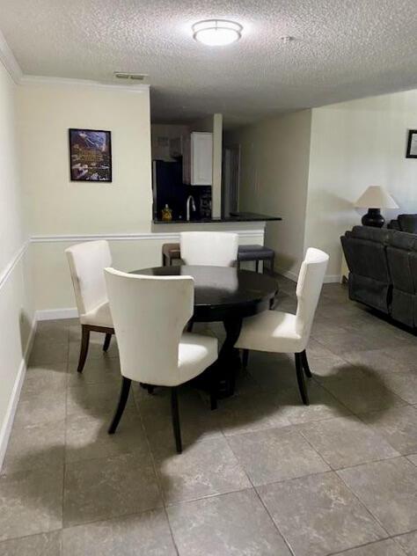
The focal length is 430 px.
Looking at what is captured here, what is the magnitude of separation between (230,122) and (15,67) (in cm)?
407

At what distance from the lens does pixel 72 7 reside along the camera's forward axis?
2156mm

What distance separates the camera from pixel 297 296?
2525mm

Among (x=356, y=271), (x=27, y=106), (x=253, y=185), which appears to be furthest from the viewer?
(x=253, y=185)

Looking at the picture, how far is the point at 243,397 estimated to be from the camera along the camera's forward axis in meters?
2.73

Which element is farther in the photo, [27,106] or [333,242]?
[333,242]

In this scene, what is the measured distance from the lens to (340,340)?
371cm

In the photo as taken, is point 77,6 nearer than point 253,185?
Yes

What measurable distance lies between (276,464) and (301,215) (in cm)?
404

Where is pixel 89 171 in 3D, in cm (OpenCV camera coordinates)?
(-112, -100, 401)

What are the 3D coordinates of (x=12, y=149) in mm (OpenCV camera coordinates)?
(-1495, -978, 3266)

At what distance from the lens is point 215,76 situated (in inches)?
142

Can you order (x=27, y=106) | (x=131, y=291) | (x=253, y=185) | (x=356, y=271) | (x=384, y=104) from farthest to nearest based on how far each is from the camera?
(x=253, y=185)
(x=384, y=104)
(x=356, y=271)
(x=27, y=106)
(x=131, y=291)

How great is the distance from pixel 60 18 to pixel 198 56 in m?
1.01

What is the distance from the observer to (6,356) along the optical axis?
2398mm

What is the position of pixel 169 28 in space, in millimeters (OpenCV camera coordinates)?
(-225, -1431, 2453)

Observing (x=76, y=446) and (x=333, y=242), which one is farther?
(x=333, y=242)

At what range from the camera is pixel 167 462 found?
209 cm

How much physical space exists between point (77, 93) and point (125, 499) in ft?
11.2

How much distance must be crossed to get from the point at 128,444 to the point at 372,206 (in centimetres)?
419

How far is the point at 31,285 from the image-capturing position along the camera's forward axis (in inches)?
153

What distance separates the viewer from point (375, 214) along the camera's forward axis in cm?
532

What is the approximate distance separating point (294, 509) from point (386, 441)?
77 centimetres
